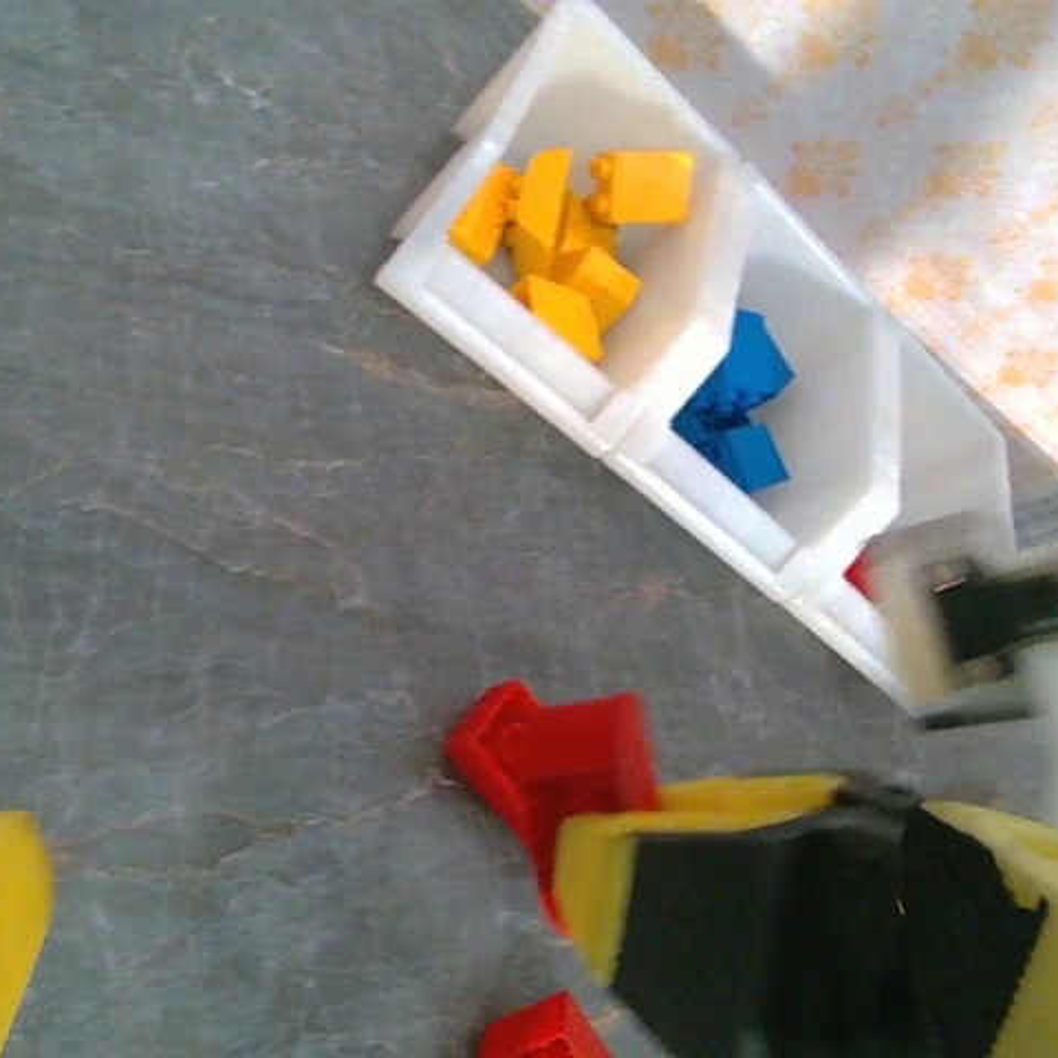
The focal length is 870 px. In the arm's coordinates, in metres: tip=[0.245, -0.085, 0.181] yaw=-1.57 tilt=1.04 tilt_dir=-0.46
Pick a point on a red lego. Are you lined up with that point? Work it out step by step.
Red lego: pixel (558, 761)
Going straight down, the gripper lands at: (61, 896)
Gap right in the picture ≈ 0.130 m
Gap up in the picture ≈ 0.041 m
Picture right, in the arm's axes = (cos(yaw), sin(yaw)) = (cos(-1.57), sin(-1.57)) = (0.001, -1.000)
Picture up, in the arm's axes = (-sin(yaw), cos(yaw)) = (1.000, 0.001)
Move = gap right * picture right + gap up * picture up = 0.130 * (0.001, -1.000) + 0.041 * (1.000, 0.001) = (0.041, -0.130) m
Target = tip + move = (0.245, -0.085) + (0.041, -0.130) = (0.286, -0.215) m
Length of the move = sqrt(0.041^2 + (-0.130)^2) = 0.136 m
Lined up (within 0.02 m)? 0.136 >= 0.02, so no
